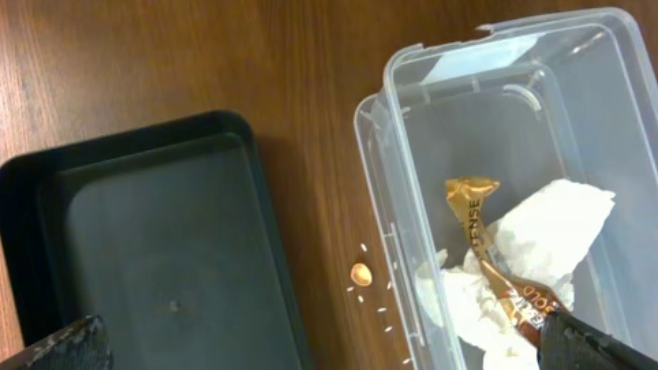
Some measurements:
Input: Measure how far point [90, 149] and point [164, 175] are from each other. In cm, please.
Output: 5.7 cm
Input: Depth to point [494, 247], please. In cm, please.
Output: 37.8 cm
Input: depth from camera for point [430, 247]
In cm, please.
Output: 28.2 cm
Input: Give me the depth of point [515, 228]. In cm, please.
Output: 38.2 cm
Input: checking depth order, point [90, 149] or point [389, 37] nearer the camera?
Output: point [90, 149]
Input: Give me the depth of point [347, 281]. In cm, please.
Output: 37.1 cm
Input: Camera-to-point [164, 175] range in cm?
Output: 35.8 cm
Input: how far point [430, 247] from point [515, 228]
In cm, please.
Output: 13.8 cm
